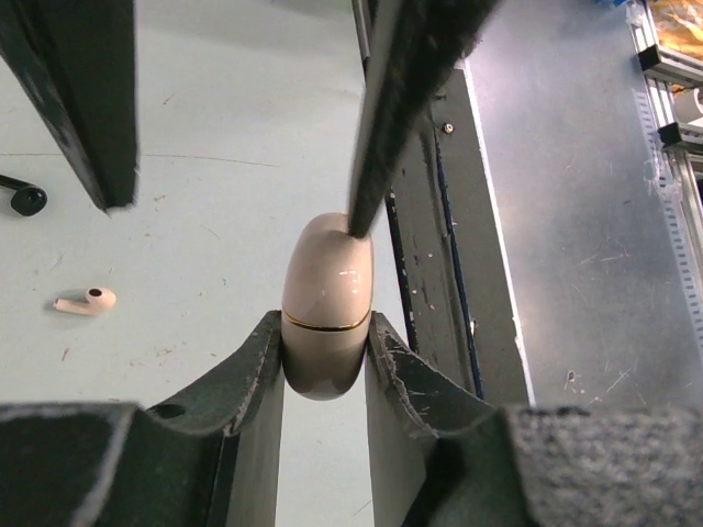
> Would you mind estimating how wide the shut charging case is (cm)? Roughly is fine.
2 centimetres.
> Need depth of the shut charging case from the camera.
Options: 18 centimetres | 27 centimetres | 11 centimetres | 7 centimetres
11 centimetres
> If you measured the shut charging case with a tape, what would you get along its longest side?
Options: 5 centimetres | 3 centimetres
5 centimetres
